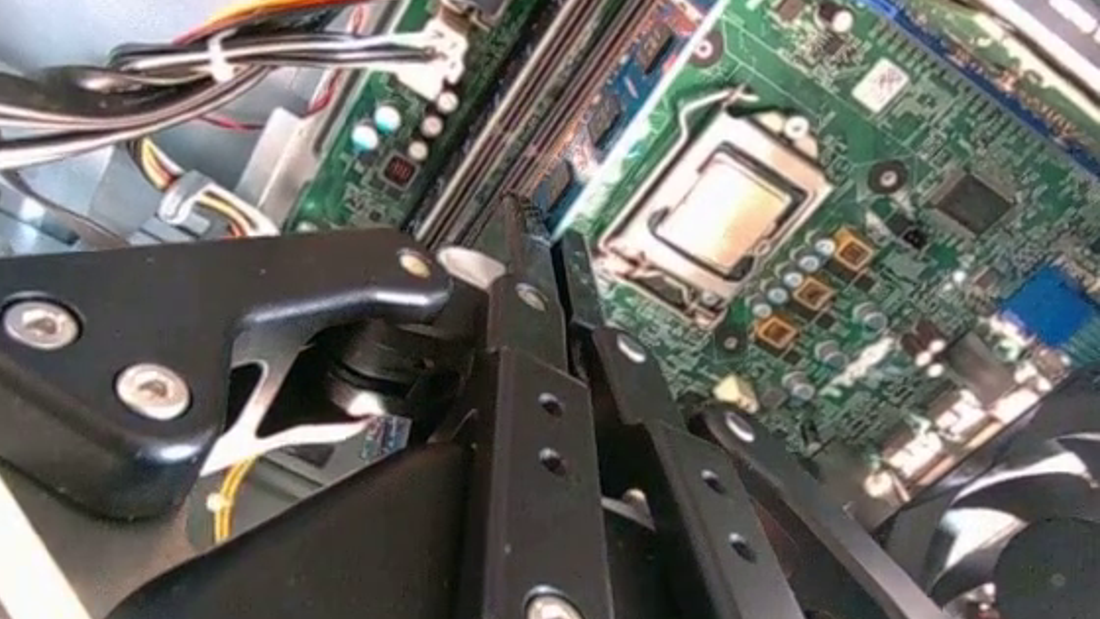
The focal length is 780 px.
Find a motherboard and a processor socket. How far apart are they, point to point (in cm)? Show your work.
Motherboard: pixel (788, 69), depth ≈ 23.0 cm
Processor socket: pixel (731, 195), depth ≈ 24.5 cm
Offset across the image ≈ 3.7 cm
Depth offset = 24.5 - 23.0 = 1.5 cm
Distance = √(offset across the image² + depth offset²) = √(3.7² + 1.5²) = 4.0 cm
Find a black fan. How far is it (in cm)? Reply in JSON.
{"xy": [1028, 580], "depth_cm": 20.6}
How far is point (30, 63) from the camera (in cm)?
25.4
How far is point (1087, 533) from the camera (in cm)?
19.9
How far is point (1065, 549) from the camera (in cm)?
20.1
